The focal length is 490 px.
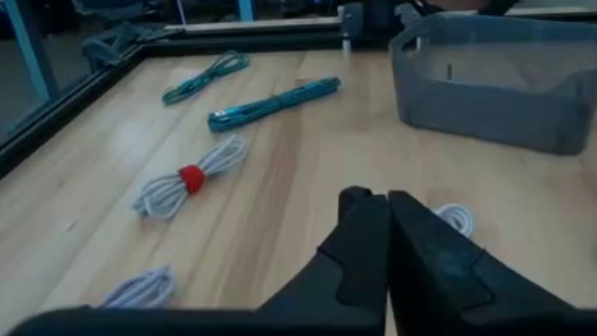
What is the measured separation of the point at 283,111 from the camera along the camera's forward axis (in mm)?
560

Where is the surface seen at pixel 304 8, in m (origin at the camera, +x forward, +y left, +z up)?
(3.391, -0.046, 1.119)

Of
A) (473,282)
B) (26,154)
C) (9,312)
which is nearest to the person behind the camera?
(473,282)

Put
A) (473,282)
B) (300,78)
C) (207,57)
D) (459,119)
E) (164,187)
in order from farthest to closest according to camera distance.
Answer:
1. (207,57)
2. (300,78)
3. (459,119)
4. (164,187)
5. (473,282)

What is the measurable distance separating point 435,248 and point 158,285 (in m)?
0.285

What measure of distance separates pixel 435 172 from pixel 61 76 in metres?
3.525

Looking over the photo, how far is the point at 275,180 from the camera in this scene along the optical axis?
44.0cm

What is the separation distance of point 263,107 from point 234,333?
1.724 feet

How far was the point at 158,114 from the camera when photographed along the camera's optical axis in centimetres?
59.0

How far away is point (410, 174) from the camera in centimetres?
42.3

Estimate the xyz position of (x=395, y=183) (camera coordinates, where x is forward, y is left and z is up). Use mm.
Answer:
(414, -83, -13)

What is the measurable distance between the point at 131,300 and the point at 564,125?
0.373 m

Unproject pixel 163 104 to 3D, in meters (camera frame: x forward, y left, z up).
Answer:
(0.617, 0.164, 0.079)

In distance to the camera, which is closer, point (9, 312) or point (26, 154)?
point (9, 312)

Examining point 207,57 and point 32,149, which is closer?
point 32,149

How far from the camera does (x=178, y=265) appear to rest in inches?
14.12

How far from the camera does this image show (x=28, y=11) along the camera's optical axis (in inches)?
110.55

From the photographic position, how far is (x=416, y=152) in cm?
45.3

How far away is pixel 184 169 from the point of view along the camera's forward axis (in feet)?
1.425

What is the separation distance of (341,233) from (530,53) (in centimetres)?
49.3

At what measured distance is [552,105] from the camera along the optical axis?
0.413m

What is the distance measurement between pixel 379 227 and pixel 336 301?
0.025 m

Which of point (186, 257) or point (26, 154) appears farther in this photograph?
point (26, 154)
